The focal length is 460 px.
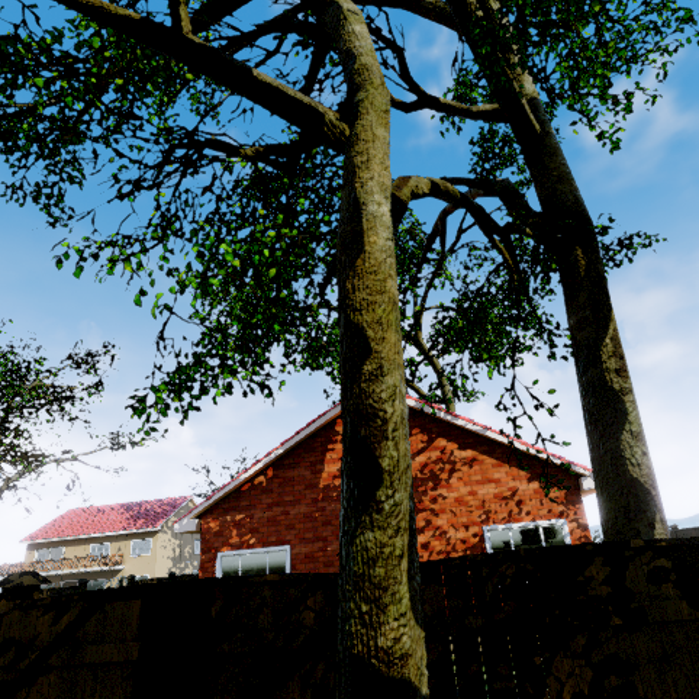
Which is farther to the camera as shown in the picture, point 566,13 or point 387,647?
point 566,13

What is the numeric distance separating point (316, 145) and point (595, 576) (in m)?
4.45

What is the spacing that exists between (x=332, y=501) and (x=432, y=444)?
10.1ft

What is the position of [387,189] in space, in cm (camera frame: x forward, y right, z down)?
(328, 28, -111)

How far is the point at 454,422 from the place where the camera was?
479 inches

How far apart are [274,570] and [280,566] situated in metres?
0.18

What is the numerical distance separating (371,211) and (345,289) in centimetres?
58

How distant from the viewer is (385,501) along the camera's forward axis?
2281 mm

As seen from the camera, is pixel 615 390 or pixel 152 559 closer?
pixel 615 390

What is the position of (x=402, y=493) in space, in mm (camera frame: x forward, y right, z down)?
(2316, 275, 738)

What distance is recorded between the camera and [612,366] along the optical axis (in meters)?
7.02

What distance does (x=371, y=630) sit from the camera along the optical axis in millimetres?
2037

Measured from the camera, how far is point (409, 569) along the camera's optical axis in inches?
86.3

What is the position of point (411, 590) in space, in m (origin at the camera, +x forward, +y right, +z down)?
(2.15, 0.30, 1.16)

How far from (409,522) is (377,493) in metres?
0.23

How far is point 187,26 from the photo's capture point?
4133 mm

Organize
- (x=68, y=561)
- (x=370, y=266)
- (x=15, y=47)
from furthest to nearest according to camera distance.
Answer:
(x=68, y=561) > (x=15, y=47) > (x=370, y=266)

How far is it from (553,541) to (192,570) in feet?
146

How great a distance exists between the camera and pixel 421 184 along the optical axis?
4396 mm

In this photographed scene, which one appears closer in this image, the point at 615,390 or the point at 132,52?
the point at 132,52

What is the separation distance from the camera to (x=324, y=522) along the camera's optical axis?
39.6ft

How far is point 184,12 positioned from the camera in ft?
13.4

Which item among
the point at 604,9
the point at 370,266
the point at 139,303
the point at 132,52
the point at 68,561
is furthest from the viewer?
the point at 68,561
